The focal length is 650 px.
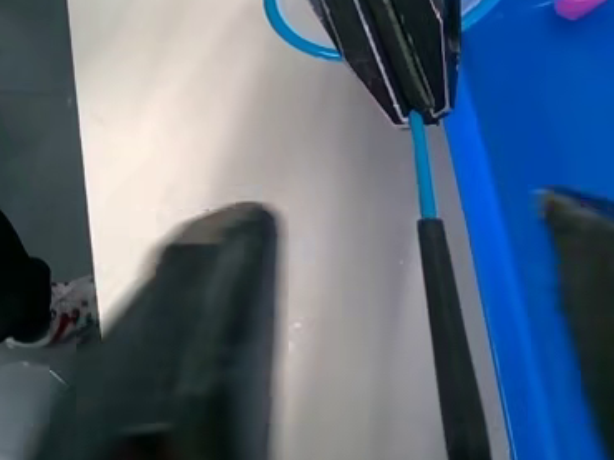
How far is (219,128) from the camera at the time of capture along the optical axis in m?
0.345

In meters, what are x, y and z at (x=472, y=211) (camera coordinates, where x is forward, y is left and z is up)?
(0.172, -0.044, 0.005)

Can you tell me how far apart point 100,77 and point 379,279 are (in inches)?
9.03

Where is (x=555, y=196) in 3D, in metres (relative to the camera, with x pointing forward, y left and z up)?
(0.093, -0.036, 0.005)

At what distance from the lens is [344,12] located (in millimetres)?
120

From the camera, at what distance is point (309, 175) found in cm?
31.0

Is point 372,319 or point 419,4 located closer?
point 419,4

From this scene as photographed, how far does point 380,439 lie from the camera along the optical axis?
9.37 inches

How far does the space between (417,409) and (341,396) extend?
0.029 meters

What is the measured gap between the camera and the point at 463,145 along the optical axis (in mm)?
178

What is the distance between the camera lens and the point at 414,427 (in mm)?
236

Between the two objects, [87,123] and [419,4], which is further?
[87,123]

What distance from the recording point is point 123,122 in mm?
370

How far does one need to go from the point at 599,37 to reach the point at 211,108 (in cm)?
20.0

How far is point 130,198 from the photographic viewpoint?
339mm

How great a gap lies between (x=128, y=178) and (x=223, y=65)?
0.273ft

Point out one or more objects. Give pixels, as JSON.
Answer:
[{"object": "net", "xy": [422, 143]}]
